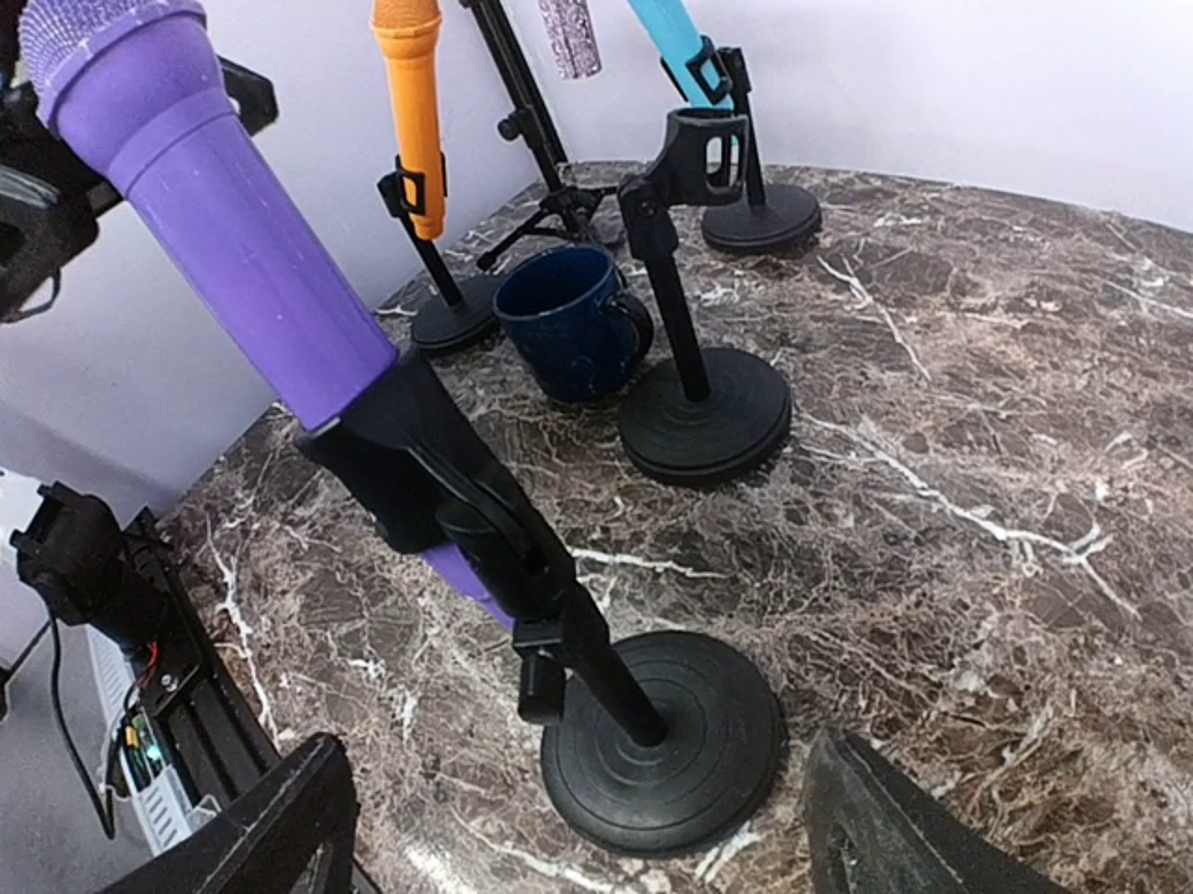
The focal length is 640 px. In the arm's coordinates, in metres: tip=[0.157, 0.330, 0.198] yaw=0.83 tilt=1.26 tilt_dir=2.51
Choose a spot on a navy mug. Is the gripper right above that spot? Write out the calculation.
Navy mug: at (582, 334)
Going straight down, the gripper lands at: (728, 882)
Error right in the image ≈ -0.042 m
Error up in the image ≈ 0.317 m
Image right, in the arm's axes = (cos(yaw), sin(yaw)) = (cos(0.83), sin(0.83)) = (0.675, 0.738)
Image up, in the arm's axes = (-sin(yaw), cos(yaw)) = (-0.738, 0.675)
Move = error right × image right + error up × image up = -0.042 × (0.675, 0.738) + 0.317 × (-0.738, 0.675) = (-0.262, 0.183) m
Goal = tip + move = (0.157, 0.330) + (-0.262, 0.183) = (-0.105, 0.513) m
Length of the move = √((-0.262)² + 0.183²) = 0.320 m
Lined up (within 0.02 m)? 0.320 ≥ 0.02, so no
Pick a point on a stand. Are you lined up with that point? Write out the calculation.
Stand: at (705, 418)
Going straight down, the gripper lands at: (728, 882)
Error right in the image ≈ 0.023 m (measured in the arm's xy plane; from this camera angle, the point appears left of the landing spot)
Error up in the image ≈ 0.254 m
Image right, in the arm's axes = (cos(yaw), sin(yaw)) = (cos(0.83), sin(0.83)) = (0.675, 0.738)
Image up, in the arm's axes = (-sin(yaw), cos(yaw)) = (-0.738, 0.675)
Move = error right × image right + error up × image up = 0.023 × (0.675, 0.738) + 0.254 × (-0.738, 0.675) = (-0.172, 0.188) m
Goal = tip + move = (0.157, 0.330) + (-0.172, 0.188) = (-0.015, 0.518) m
Length of the move = √((-0.172)² + 0.188²) = 0.255 m
Lined up (within 0.02 m)? 0.255 ≥ 0.02, so no
